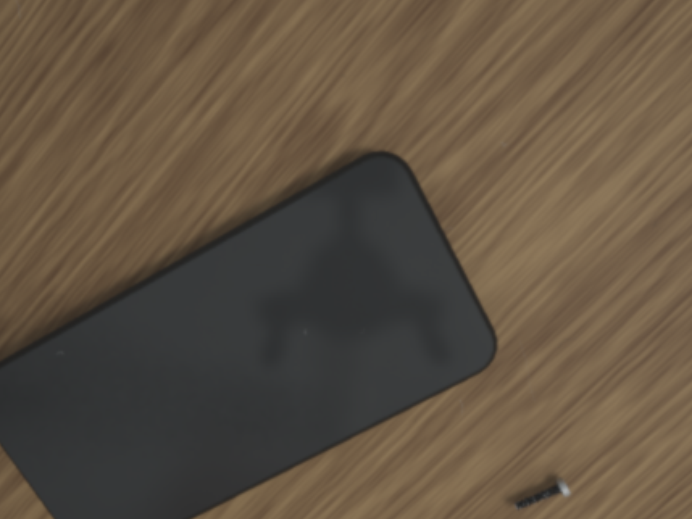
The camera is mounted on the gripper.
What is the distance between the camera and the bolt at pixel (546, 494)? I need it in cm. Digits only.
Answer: 17.7
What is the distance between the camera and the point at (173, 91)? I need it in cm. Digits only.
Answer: 16.5
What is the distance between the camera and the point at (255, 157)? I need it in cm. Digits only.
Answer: 16.8
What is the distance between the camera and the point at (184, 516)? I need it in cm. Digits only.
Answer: 17.4
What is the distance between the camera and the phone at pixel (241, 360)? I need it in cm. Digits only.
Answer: 16.7
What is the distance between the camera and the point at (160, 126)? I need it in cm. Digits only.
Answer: 16.7
